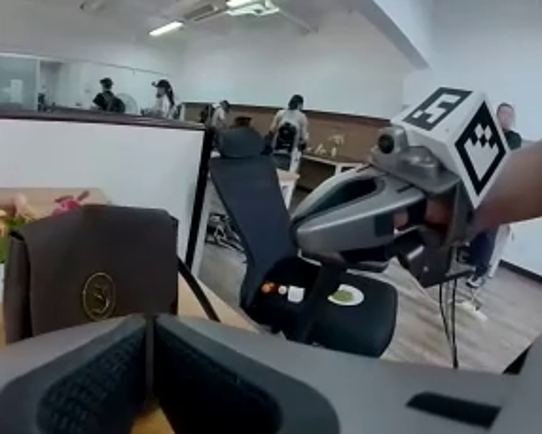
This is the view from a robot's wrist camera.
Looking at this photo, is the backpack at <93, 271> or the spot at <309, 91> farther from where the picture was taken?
the spot at <309, 91>
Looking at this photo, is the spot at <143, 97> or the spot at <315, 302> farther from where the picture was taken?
the spot at <143, 97>
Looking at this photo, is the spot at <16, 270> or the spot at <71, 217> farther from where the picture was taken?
the spot at <71, 217>
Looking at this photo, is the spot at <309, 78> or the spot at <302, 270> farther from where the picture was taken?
the spot at <309, 78>
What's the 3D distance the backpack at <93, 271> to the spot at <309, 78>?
Somewhere around 494.1 cm.
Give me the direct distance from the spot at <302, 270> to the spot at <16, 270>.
roughly 122.8 cm
